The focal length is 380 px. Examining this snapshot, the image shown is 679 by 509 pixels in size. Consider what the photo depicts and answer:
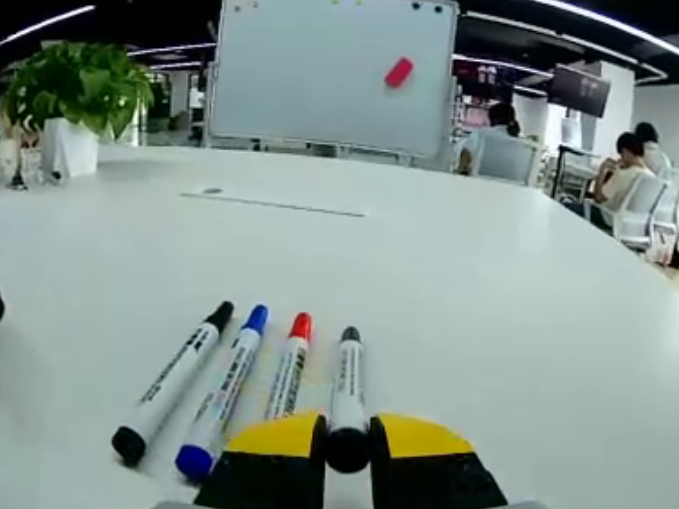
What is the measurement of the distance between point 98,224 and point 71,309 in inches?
8.31

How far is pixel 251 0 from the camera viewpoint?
1.194 m

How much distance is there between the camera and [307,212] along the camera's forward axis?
513mm

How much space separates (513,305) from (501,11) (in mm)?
5341

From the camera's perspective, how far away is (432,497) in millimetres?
65

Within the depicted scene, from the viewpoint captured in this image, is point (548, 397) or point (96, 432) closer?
point (96, 432)

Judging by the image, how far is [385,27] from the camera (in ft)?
3.794

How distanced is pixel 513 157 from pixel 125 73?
2489 millimetres

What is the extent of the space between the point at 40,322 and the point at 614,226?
2944 millimetres

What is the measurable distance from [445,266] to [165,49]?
18.652 feet

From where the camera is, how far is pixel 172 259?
1.066 feet

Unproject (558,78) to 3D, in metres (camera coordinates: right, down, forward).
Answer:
(1.879, -1.482, 2.596)

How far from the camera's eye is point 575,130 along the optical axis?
294.2 cm

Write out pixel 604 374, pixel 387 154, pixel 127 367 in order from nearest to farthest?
pixel 127 367, pixel 604 374, pixel 387 154

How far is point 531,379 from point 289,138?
4.268ft

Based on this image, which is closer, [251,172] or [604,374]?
[604,374]

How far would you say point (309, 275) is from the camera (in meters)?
0.325

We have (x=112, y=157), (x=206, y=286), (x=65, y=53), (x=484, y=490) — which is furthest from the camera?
(x=112, y=157)

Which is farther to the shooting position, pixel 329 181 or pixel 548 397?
pixel 329 181

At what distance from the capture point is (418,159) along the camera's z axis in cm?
130.8

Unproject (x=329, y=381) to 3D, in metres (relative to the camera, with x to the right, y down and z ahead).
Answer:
(-0.005, 0.068, 0.196)

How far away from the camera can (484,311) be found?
0.287m

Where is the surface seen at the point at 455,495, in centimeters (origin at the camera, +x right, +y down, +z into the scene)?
(2.4, 5.0, 6.4)
